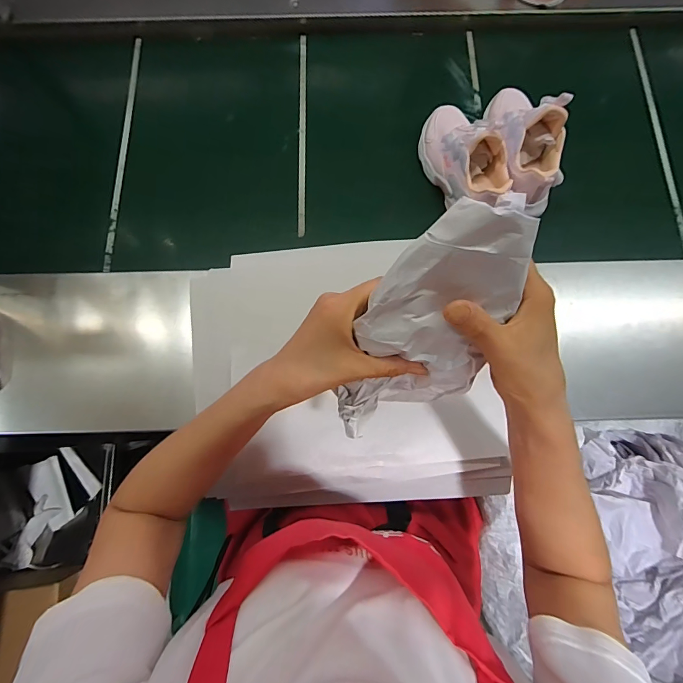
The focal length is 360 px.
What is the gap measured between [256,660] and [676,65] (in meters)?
1.164

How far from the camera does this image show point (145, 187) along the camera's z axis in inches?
35.05

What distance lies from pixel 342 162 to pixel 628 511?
0.707 m

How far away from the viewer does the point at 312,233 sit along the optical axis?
0.589 m

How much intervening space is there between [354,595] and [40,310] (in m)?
0.826

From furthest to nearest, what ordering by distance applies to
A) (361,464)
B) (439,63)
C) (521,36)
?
(521,36)
(439,63)
(361,464)

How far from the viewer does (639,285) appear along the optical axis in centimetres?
53.9

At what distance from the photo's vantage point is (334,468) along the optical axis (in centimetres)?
41.9

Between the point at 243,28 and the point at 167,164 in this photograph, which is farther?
the point at 167,164

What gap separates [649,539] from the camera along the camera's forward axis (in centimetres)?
52.5

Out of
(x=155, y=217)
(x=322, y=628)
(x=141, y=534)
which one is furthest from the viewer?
(x=155, y=217)

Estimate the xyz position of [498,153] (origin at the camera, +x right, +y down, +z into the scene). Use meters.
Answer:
(0.232, -0.278, 0.531)

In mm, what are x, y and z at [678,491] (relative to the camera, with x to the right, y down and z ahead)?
(478, 213, 510)

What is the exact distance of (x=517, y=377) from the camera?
0.240m

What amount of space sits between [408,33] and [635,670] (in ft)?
2.958

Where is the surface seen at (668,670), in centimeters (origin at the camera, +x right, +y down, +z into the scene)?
(48.6, 48.9, 53.4)

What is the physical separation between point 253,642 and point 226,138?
102.6 centimetres

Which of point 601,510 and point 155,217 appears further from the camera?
point 155,217

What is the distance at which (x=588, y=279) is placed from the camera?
0.535 m

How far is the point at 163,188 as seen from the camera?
923 mm

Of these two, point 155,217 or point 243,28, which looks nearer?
point 243,28

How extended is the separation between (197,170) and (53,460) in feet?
2.556

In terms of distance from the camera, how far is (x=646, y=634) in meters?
0.552
